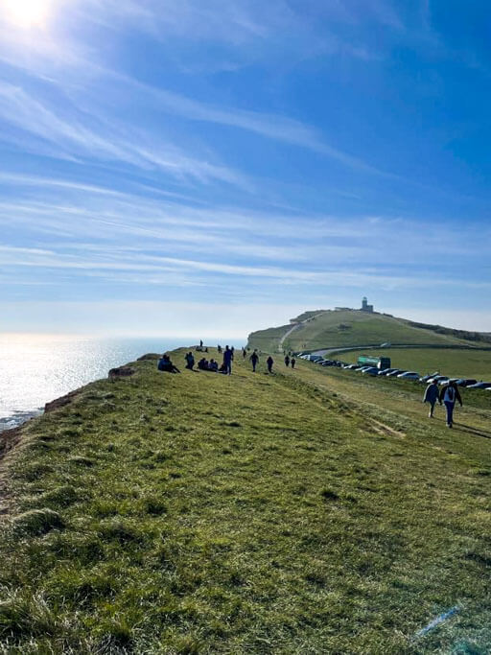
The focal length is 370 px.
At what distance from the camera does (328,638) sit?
5.45 metres

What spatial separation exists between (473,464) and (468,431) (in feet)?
29.3

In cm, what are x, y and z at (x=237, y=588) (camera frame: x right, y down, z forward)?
(-14, 442, 630)

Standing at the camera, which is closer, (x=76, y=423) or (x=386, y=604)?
(x=386, y=604)

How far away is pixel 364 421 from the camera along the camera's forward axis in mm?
23172

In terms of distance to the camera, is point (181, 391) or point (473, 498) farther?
point (181, 391)

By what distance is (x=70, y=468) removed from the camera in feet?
33.4

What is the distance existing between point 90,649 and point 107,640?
0.77 ft

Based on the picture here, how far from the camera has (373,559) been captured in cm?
759

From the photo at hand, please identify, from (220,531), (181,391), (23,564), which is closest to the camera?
(23,564)

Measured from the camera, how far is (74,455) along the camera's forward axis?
11.2m

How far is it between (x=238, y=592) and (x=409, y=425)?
18680 millimetres

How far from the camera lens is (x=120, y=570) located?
6.37 m

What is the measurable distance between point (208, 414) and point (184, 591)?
13.1 meters

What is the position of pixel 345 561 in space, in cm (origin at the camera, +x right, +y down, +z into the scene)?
(201, 469, 746)

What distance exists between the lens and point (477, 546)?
8227mm

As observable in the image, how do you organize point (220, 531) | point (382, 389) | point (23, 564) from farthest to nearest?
1. point (382, 389)
2. point (220, 531)
3. point (23, 564)

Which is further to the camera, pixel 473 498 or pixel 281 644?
pixel 473 498

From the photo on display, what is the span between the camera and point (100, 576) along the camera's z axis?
609cm

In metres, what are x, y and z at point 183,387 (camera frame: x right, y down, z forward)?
(-4.33, 4.23, 26.08)

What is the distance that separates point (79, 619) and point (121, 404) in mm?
13926

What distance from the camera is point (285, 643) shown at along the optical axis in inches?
209

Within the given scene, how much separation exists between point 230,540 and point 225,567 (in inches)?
35.6
